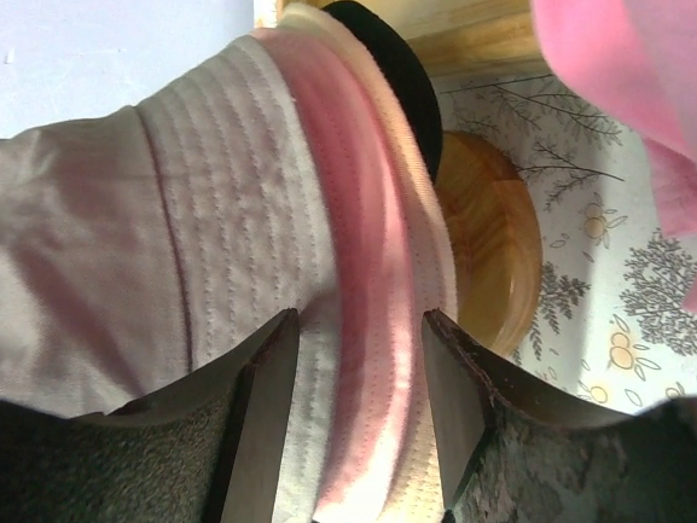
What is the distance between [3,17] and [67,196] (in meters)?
0.550

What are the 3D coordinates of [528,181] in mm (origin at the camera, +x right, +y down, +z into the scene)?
(94, -42, 244)

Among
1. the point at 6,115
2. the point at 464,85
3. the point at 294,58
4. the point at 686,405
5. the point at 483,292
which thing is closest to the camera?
the point at 686,405

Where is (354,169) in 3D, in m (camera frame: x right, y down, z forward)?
(0.002, -0.031, 0.159)

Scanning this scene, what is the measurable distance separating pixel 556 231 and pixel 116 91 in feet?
1.902

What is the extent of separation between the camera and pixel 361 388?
0.160 meters

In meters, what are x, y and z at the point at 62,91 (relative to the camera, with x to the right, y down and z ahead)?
(-0.348, -0.207, 0.577)

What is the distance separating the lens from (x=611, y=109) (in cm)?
15.3

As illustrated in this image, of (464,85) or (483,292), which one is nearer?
(483,292)

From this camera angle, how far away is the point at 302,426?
152 millimetres

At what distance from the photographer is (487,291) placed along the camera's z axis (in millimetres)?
244

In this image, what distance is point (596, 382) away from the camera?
221 mm

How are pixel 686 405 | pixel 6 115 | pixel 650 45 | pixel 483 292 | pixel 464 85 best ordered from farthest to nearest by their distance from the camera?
pixel 6 115 → pixel 464 85 → pixel 483 292 → pixel 650 45 → pixel 686 405

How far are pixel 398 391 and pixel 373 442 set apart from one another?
2.2 cm

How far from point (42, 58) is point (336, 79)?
56.0 cm

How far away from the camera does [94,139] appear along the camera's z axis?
6.45 inches

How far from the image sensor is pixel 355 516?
0.179m

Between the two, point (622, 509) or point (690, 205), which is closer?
point (622, 509)

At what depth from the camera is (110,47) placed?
0.586m

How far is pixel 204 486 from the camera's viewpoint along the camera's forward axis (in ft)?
0.215

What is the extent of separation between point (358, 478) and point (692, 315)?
143mm

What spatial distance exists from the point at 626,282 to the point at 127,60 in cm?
62.2

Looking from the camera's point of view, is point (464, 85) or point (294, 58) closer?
point (294, 58)
